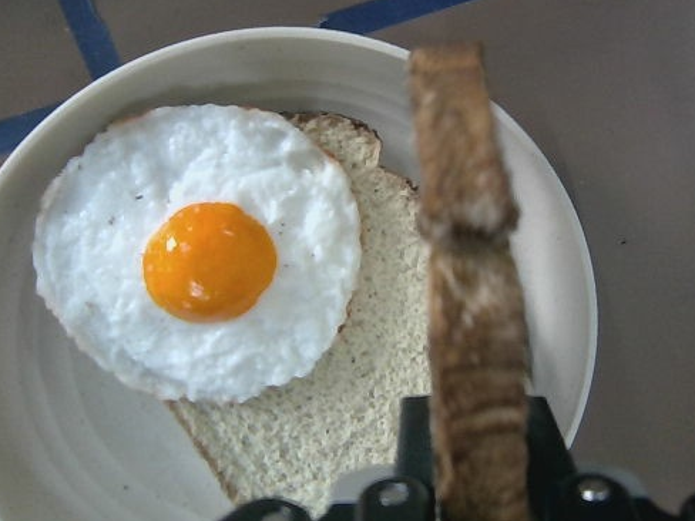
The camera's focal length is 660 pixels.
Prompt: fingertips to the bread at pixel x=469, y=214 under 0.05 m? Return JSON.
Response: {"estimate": false}

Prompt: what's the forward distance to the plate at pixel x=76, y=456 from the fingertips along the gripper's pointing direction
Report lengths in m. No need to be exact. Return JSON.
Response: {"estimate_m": 0.05}

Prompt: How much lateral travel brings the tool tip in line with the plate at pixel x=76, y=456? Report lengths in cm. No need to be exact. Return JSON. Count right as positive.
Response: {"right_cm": -12}

